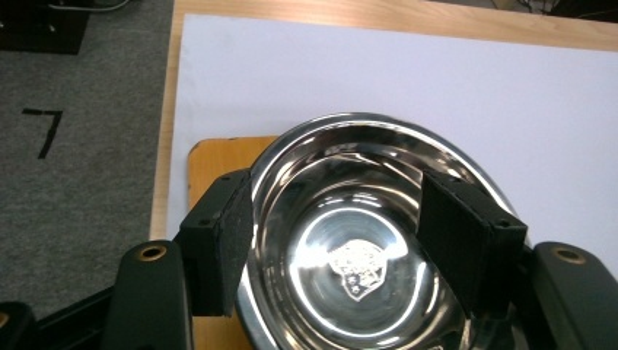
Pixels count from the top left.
### Let me know the depth of the bowl located at (350, 241). [inches] Number only.
6.8

### Depth of the spot at (35, 133) from the viewer (inches)? Number only.
37.6

### More than 50 in between the camera and the spot at (47, 298)?
Nope.

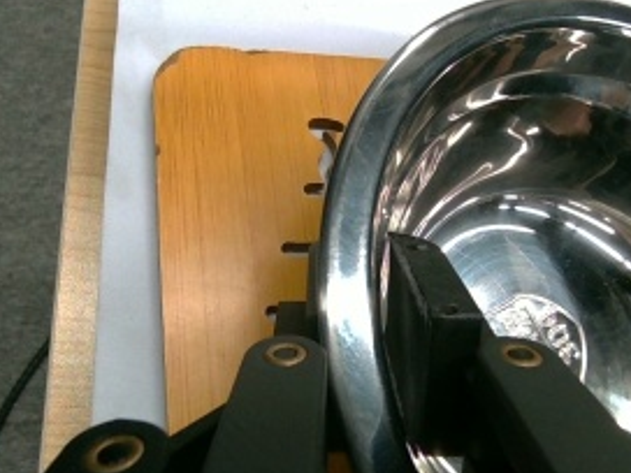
### Let me know the depth of the bowl located at (588, 202). [inches] Number only.
5.2

### Depth of the spot at (140, 383) from the viewer (inches)? Number only.
4.2

### More than 12 in between the camera and the spot at (295, 86)?
Nope.

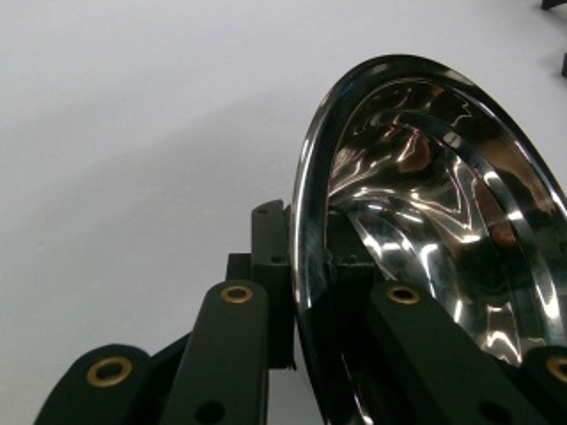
### Let me know the depth of the spot at (50, 370). [inches] Number only.
5.2

### Depth of the bowl located at (456, 239) from the viewer (inches)? Number only.
6.8

### More than 20 in between the camera and the spot at (77, 119)?
Nope.

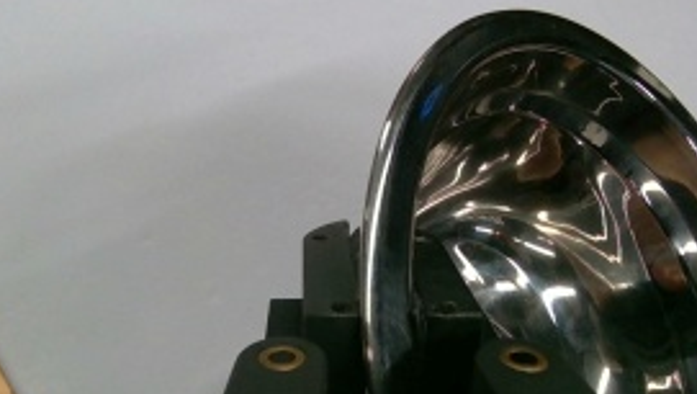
### Let me know the depth of the bowl located at (597, 266). [inches] Number only.
6.8

### Depth of the spot at (248, 336) from the viewer (inches)? Number only.
6.2

### More than 5.9 in between the camera and the spot at (433, 34)?
Yep.

